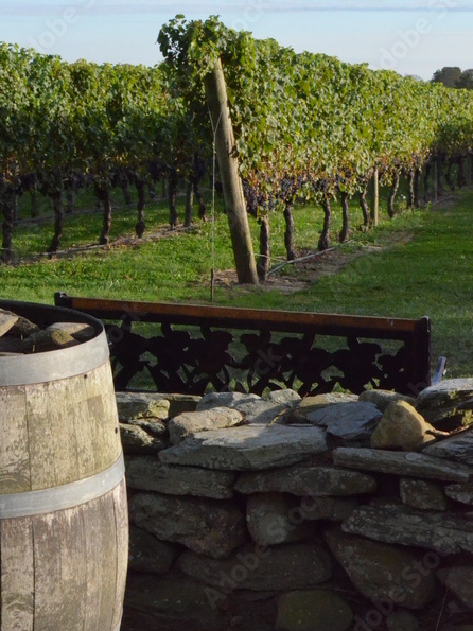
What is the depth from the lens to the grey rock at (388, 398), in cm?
386.5
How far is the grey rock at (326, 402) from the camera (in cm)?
394.3
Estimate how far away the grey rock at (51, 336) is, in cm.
281.4
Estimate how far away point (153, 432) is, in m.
3.762
